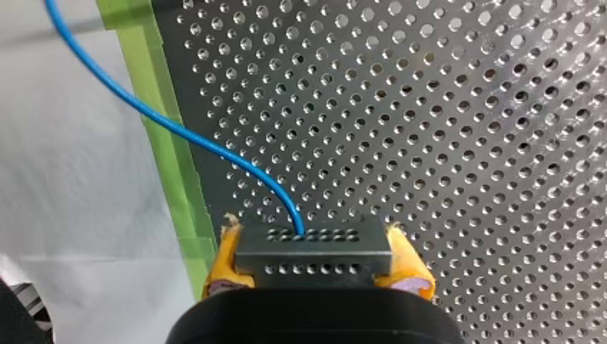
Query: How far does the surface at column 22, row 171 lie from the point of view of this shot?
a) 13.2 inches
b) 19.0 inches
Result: b
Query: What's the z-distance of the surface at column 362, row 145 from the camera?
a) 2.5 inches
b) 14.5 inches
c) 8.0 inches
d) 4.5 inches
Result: b
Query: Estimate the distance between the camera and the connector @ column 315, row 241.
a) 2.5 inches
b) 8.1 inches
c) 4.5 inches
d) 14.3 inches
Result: c
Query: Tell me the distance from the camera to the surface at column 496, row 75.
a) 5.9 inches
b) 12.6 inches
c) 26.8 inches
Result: b
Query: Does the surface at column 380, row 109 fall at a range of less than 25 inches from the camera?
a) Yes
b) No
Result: a
